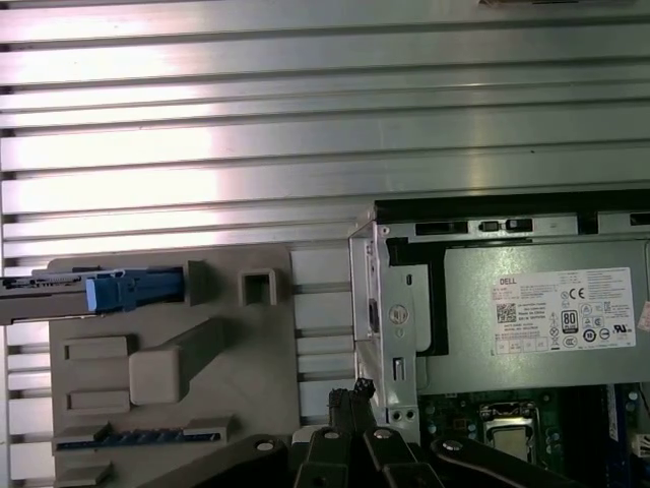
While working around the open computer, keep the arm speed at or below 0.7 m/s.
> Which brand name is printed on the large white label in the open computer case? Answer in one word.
DELL
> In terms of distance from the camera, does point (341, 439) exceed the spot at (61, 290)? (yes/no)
no
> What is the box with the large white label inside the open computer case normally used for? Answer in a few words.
Supplying power to the computer
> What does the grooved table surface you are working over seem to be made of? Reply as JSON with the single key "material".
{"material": "metal"}
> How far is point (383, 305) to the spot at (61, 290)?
about 6.6 in
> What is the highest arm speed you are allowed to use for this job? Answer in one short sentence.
The highest arm speed I may use is 0.7 m/s.
